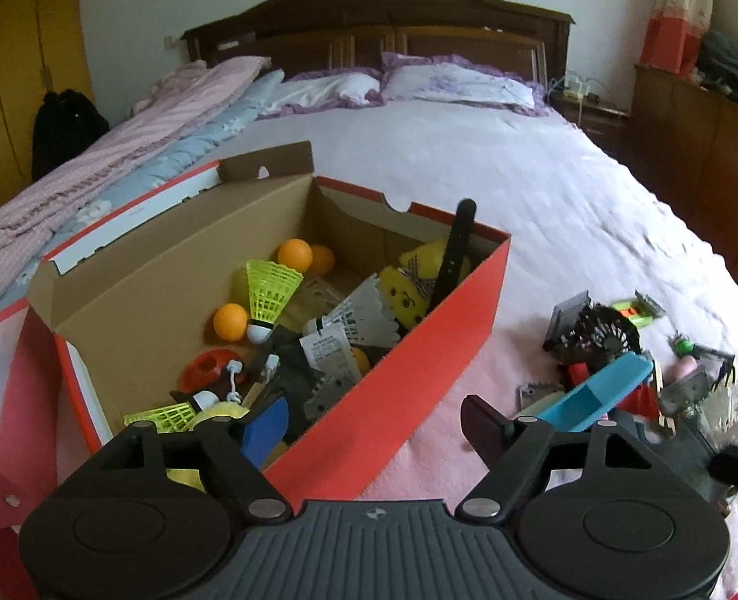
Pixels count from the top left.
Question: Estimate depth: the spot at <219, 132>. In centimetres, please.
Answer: Around 111.4 cm

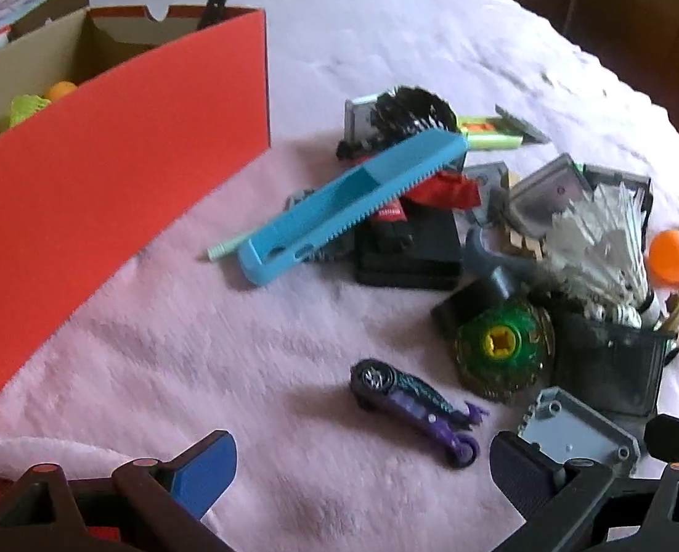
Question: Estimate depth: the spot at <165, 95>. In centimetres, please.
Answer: Around 25.1 cm

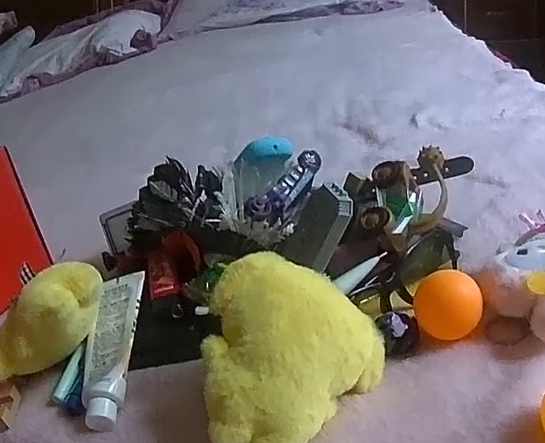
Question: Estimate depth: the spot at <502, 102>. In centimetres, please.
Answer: Around 70.3 cm

